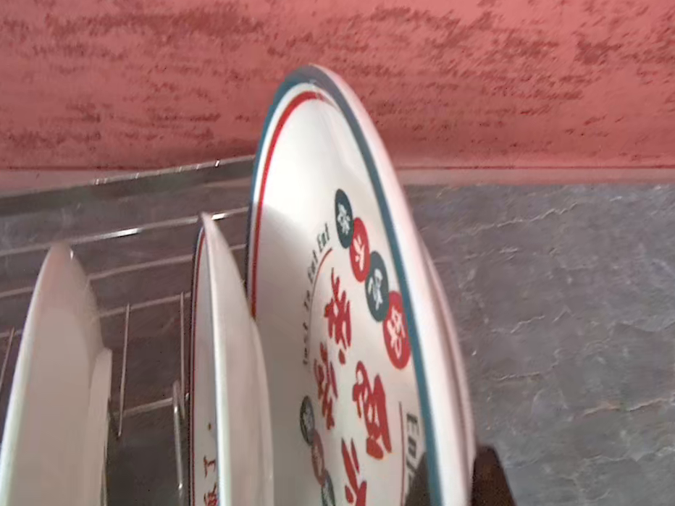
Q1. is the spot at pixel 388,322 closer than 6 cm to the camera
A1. nope

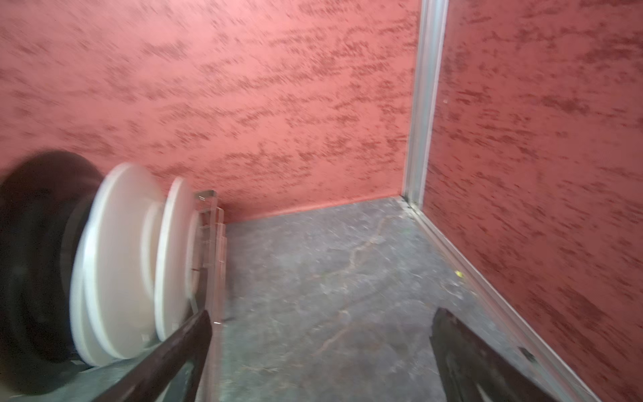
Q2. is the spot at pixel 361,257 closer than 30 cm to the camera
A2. nope

